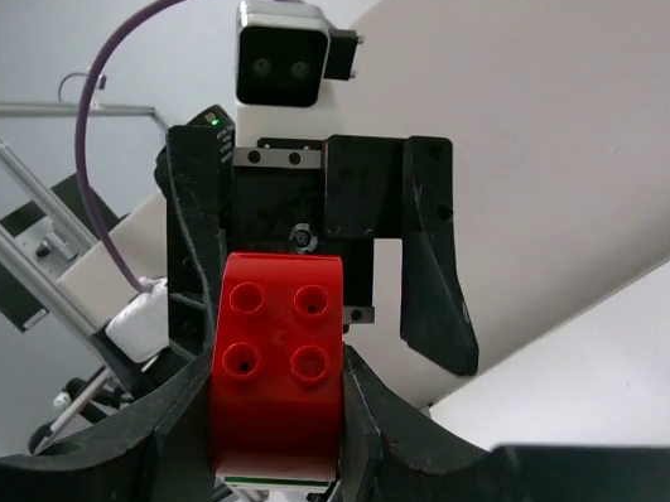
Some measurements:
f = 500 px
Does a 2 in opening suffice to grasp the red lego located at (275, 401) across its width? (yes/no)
Yes.
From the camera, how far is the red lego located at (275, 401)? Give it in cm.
11.4 cm.
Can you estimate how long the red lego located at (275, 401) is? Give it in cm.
Probably 5.7 cm.
